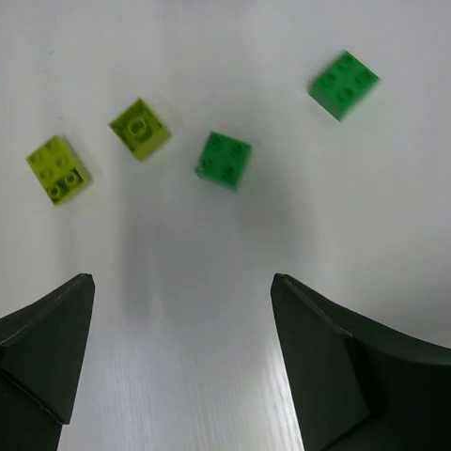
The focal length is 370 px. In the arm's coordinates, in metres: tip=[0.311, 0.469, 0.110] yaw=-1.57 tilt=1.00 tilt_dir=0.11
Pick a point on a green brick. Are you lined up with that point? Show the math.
Green brick: pixel (346, 82)
Spot straight below the gripper: (213, 281)
Offset right in the image ≈ 0.095 m
Offset up in the image ≈ 0.133 m
Image right, in the arm's axes = (cos(yaw), sin(yaw)) = (cos(-1.57), sin(-1.57)) = (0.001, -1.000)
Image up, in the arm's axes = (-sin(yaw), cos(yaw)) = (1.000, 0.001)
Move = offset right × image right + offset up × image up = 0.095 × (0.001, -1.000) + 0.133 × (1.000, 0.001) = (0.133, -0.095) m
Target = tip + move = (0.311, 0.469) + (0.133, -0.095) = (0.444, 0.374) m
Length of the move = √(0.133² + (-0.095)²) = 0.163 m
Lined up (within 0.02 m)? 0.163 ≥ 0.02, so no
